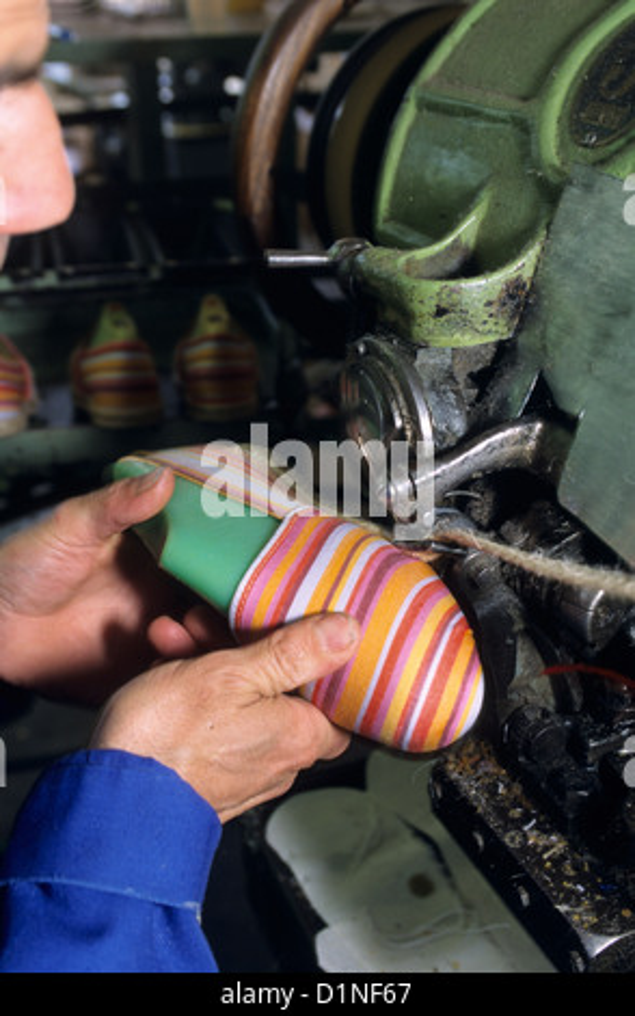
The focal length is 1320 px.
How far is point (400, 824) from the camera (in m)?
0.915
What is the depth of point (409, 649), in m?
0.648
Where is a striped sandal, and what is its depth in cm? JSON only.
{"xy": [309, 580], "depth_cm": 66.7}
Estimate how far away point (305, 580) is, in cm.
66.7
